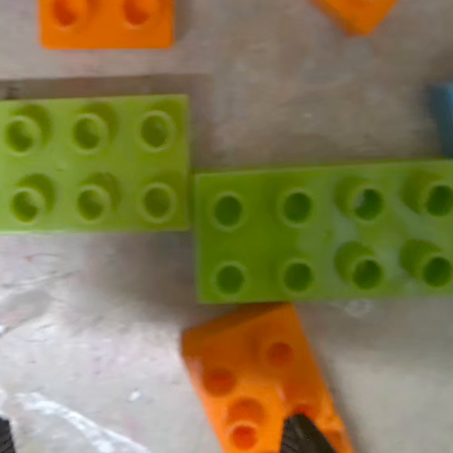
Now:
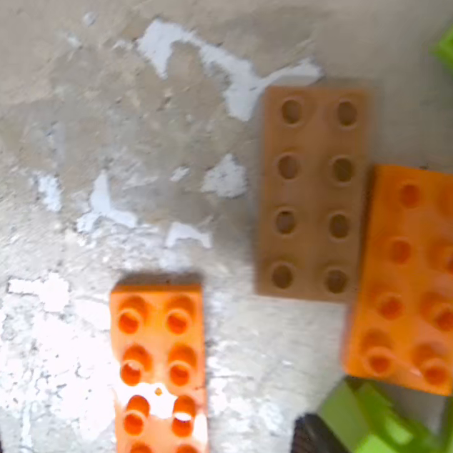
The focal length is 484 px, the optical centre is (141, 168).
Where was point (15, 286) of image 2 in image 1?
out of view
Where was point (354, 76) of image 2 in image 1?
out of view
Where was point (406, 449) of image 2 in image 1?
out of view
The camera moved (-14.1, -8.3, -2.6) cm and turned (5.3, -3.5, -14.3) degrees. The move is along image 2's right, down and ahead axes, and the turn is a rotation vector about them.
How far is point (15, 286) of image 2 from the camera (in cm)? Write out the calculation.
In image 1: out of view, so can't triangulate
Depth by eye ≈ 18.0 cm
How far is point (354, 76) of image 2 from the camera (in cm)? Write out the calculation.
In image 1: out of view, so can't triangulate
Depth by eye ≈ 15.8 cm
